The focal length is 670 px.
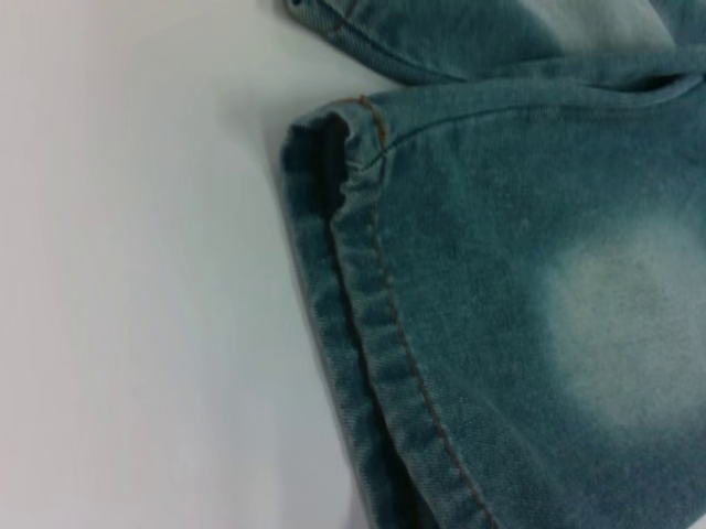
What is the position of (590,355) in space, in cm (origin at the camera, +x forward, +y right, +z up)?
(26.3, 9.5, -3.4)

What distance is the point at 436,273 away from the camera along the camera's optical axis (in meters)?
0.223

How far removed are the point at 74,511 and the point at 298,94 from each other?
135mm

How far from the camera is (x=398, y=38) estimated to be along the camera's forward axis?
0.239 metres

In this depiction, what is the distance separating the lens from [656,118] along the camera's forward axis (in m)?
0.309

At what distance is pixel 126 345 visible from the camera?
164 mm

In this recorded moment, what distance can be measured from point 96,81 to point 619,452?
222 mm

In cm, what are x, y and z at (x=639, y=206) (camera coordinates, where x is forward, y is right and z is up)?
(29.6, 12.8, 2.7)

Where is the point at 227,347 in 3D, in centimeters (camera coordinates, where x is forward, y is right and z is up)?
(17.9, -3.1, -2.1)

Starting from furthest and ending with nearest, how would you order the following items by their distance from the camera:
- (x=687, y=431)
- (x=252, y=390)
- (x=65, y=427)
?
(x=687, y=431) → (x=252, y=390) → (x=65, y=427)

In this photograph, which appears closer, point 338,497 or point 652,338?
point 338,497

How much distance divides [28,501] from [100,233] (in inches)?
2.48

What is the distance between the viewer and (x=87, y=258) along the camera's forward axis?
163 millimetres

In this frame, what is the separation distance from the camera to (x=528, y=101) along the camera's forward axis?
25.0 cm

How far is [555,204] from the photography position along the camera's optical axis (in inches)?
10.39

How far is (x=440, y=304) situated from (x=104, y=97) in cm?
11.9

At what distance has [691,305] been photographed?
313mm

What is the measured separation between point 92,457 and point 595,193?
0.216 metres

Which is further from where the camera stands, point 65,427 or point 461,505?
point 461,505

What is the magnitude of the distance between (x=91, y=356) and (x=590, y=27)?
27.8 cm

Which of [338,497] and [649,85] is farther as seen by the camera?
[649,85]

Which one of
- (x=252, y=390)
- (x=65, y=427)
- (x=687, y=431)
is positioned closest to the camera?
(x=65, y=427)

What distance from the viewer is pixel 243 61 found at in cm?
20.5
